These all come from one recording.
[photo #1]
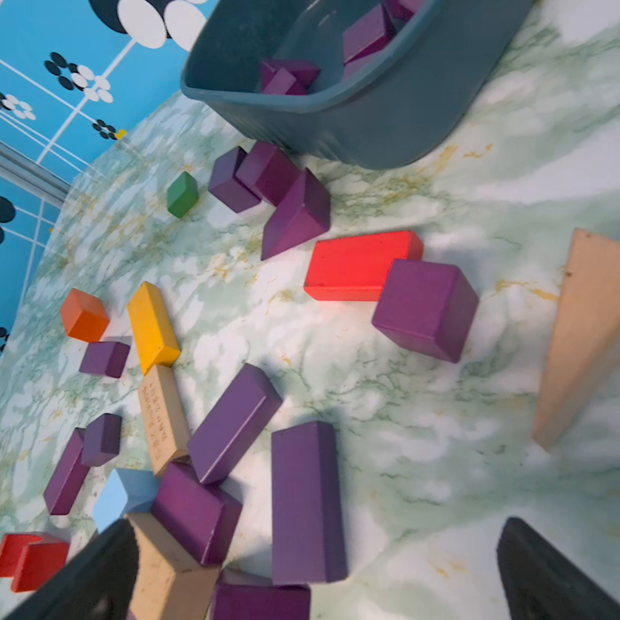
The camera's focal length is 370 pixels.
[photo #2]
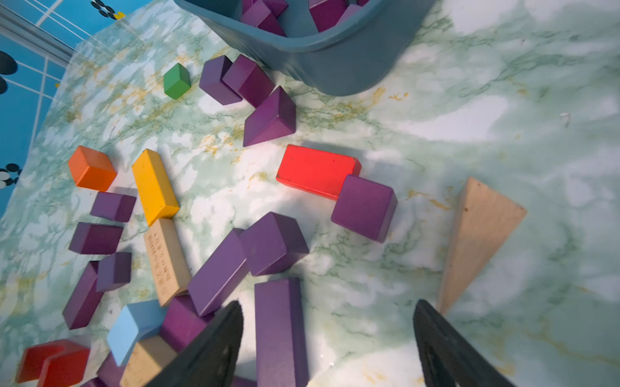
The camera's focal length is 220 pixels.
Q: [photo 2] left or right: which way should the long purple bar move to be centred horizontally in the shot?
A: right
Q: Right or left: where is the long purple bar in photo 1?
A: left
